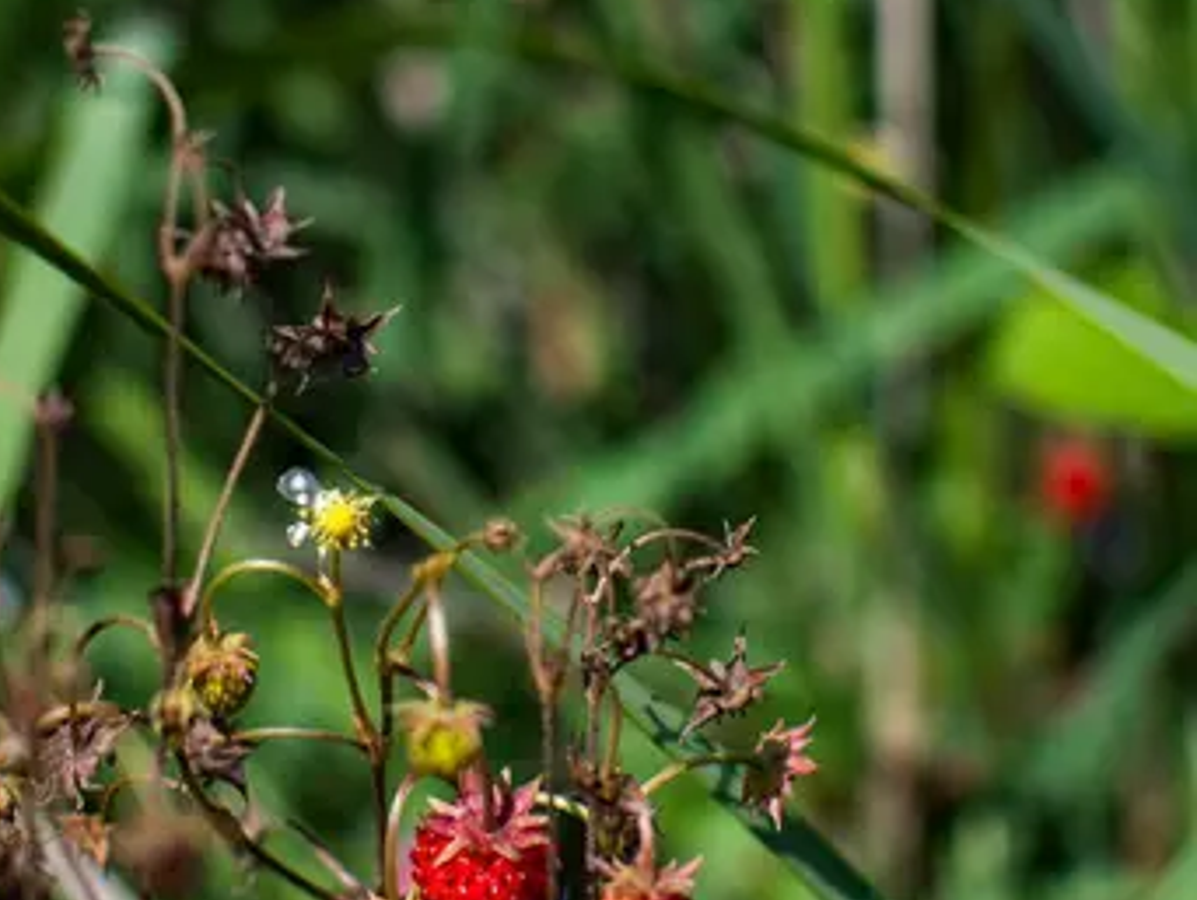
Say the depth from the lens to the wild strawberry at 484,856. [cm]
approx. 32.0 cm
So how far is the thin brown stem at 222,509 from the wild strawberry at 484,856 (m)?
approx. 0.034 m
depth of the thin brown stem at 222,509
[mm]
approx. 318 mm
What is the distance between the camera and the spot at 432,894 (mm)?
approx. 322 mm
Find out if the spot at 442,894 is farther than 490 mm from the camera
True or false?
false
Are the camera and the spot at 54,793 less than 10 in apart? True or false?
false
